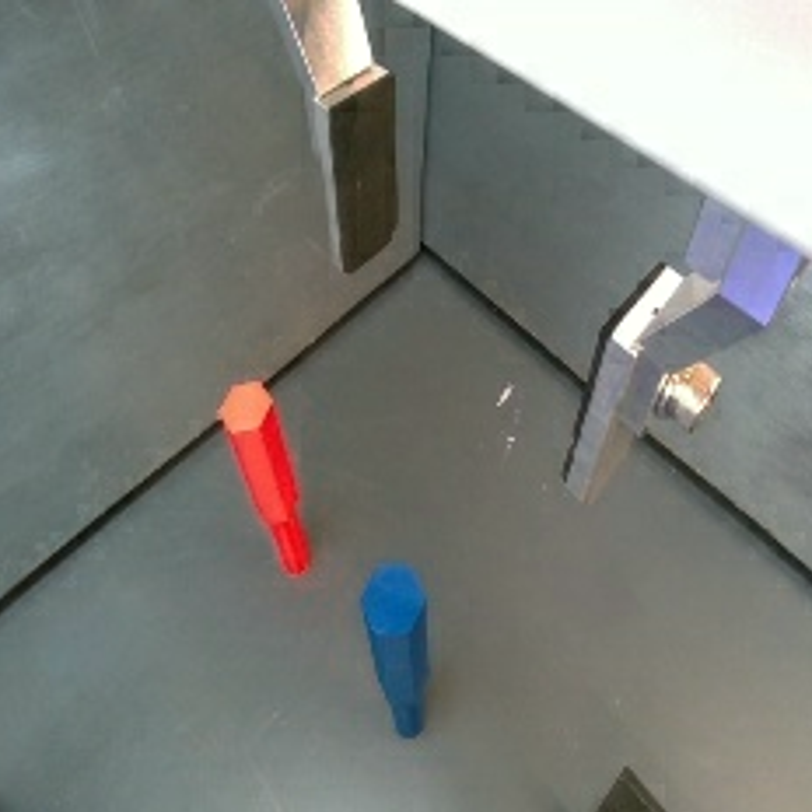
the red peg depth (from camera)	23 cm
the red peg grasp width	2 cm
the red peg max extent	10 cm
